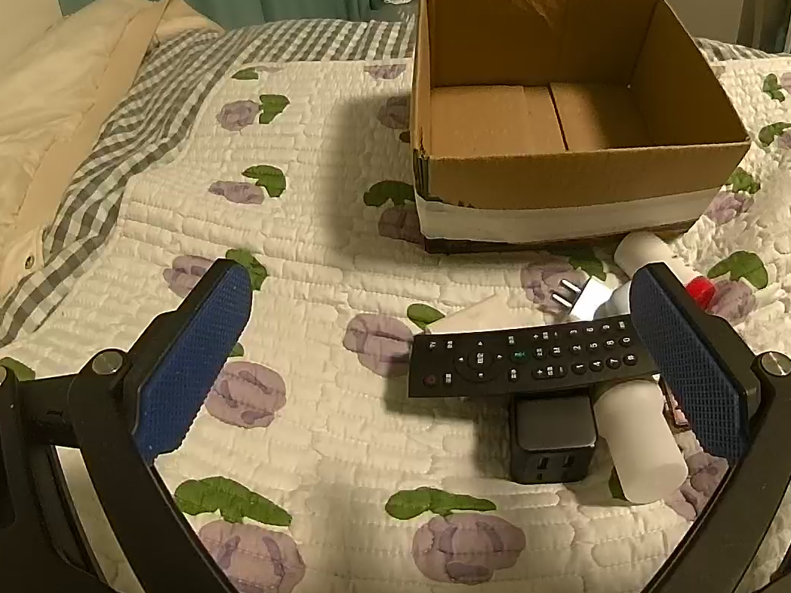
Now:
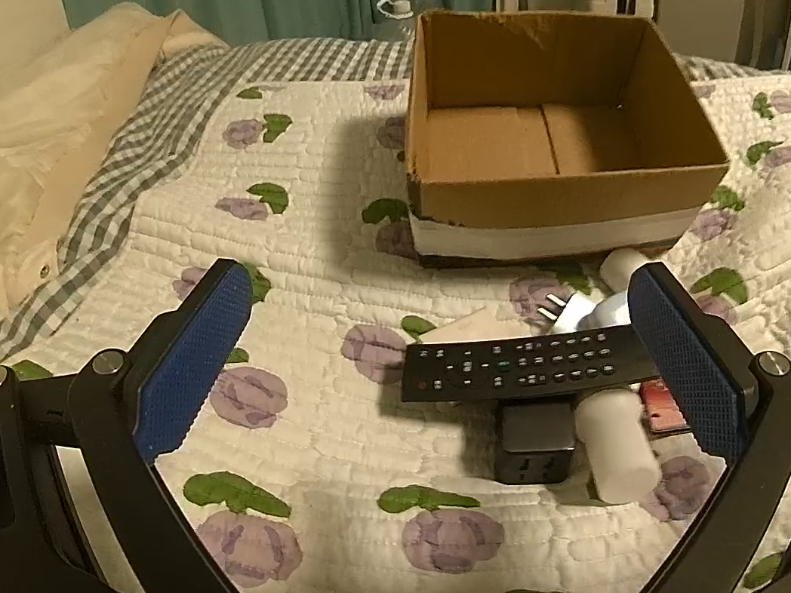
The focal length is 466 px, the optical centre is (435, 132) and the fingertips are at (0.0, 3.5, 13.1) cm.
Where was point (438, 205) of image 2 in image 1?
[446, 185]
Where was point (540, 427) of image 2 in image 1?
[557, 422]
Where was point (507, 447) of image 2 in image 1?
[524, 445]
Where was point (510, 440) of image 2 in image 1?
[527, 437]
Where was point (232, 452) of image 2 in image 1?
[226, 454]
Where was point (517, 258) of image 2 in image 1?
[529, 241]
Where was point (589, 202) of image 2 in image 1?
[603, 182]
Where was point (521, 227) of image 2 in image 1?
[532, 208]
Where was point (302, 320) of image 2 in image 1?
[300, 310]
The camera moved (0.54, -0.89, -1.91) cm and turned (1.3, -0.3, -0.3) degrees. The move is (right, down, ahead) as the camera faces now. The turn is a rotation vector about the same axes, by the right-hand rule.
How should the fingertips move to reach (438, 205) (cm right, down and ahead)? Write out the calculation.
Match in image 1: (446, 185)
Lens distortion: too large to triangulate
Depth by eye ≈ 27.8 cm
Right of the camera = (x - centre x) × depth / focal length = (438 - 435) × 27.8 / 466 = 0.2 cm
Down from the camera = (y - centre y) × depth / focal length = (205 - 132) × 27.8 / 466 = 4.4 cm
From the fingertips = (right, down, depth) - fingertips = (0.2, 4.4, 27.8) - (0.0, 3.5, 13.1) = (0.2, 0.9, 14.7) cm
Between the fingers? no
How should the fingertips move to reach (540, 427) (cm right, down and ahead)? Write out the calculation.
Match in image 1: (557, 422)
Lens distortion: too large to triangulate
Depth by eye ≈ 21.1 cm
Right of the camera ≈ 5.7 cm
Down from the camera ≈ 16.0 cm
From the fingertips = (right, down, depth) - fingertips = (5.7, 16.0, 21.1) - (0.0, 3.5, 13.1) = (5.7, 12.5, 8.0) cm
Between the fingers? no
